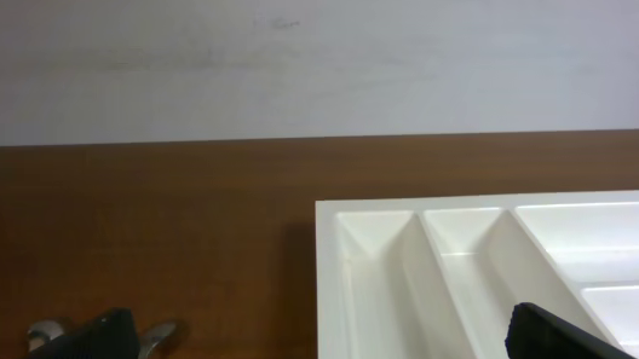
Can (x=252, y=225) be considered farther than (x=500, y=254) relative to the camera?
Yes

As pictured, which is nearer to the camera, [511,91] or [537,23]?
[537,23]

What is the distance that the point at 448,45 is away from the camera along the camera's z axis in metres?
0.551

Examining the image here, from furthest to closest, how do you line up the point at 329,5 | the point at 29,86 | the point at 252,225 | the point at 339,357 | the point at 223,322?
the point at 29,86 → the point at 329,5 → the point at 252,225 → the point at 223,322 → the point at 339,357

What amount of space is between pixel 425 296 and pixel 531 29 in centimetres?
44.2

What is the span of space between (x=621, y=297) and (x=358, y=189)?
0.274m

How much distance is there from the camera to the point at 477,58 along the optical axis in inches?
22.05

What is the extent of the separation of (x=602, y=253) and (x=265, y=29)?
47.0 centimetres

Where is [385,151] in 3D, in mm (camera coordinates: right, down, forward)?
(95, -40, 565)

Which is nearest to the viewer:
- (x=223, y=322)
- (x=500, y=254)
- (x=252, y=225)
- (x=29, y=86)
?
(x=223, y=322)

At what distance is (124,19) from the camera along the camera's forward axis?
527 mm

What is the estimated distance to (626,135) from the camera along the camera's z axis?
0.592 metres

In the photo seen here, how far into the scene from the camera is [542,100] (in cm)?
59.0

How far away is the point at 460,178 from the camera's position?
493mm

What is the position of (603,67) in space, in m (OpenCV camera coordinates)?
(0.418, -0.166, 0.569)

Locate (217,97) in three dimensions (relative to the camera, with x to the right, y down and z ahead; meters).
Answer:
(-0.149, -0.120, 0.578)

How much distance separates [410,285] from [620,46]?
19.97 inches

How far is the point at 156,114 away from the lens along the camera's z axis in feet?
1.926

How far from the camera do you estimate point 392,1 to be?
1.722 ft

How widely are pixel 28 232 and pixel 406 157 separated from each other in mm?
458

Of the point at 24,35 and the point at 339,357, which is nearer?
the point at 339,357

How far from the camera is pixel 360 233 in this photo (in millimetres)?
348

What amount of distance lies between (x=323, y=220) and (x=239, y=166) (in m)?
0.235
